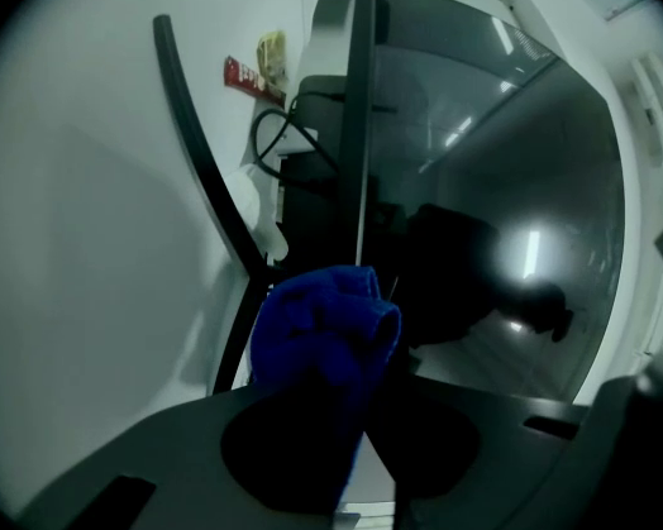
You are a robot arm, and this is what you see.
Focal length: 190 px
- Distance of the bunched cloth at (323, 328) from the lens?
- 98mm
- What's the distance from my viewpoint to point (195, 309)?
- 135mm
- Say how much deeper point (185, 349) sits than point (352, 314).
- 27mm
